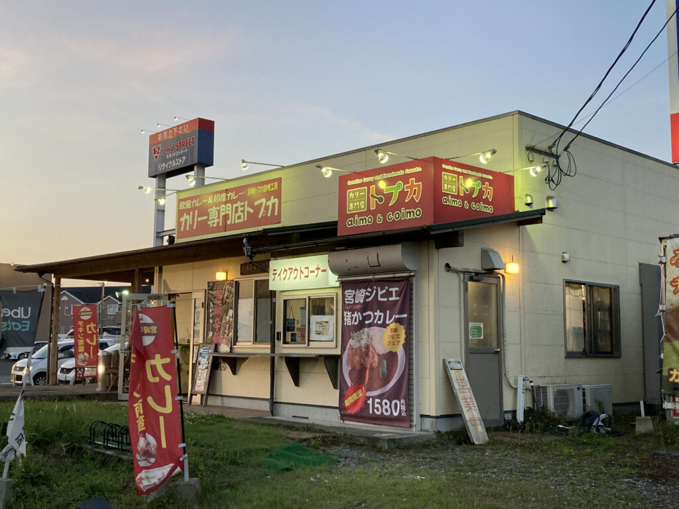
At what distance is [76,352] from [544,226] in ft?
38.6

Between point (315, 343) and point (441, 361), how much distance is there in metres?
2.56

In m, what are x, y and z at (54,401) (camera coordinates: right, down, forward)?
(-5.14, 2.66, 12.66)

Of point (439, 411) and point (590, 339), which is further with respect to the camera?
point (590, 339)

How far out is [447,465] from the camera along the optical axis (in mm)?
8008

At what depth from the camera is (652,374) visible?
43.6ft

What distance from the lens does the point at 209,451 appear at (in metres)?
8.14

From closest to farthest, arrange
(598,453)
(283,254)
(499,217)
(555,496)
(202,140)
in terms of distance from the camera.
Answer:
1. (555,496)
2. (598,453)
3. (499,217)
4. (283,254)
5. (202,140)

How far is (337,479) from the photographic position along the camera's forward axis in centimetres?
717

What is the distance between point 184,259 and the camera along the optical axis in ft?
47.8

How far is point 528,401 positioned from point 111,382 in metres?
9.05

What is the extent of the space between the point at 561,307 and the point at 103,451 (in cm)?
786

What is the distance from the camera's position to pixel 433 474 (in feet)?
24.3

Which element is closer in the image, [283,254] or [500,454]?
[500,454]

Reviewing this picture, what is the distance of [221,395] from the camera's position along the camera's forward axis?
13.8 meters

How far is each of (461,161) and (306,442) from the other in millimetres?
5748

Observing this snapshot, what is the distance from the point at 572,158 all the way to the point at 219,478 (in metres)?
8.61

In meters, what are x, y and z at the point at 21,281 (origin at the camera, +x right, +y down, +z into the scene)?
(-8.35, 0.71, 18.42)

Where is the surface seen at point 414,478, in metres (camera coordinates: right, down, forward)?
(0.77, 2.28, 7.16)

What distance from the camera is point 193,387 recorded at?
14148 mm

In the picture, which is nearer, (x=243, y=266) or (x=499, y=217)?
(x=499, y=217)

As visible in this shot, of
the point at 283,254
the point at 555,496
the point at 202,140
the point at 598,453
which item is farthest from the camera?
the point at 202,140

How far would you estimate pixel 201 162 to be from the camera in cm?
2294
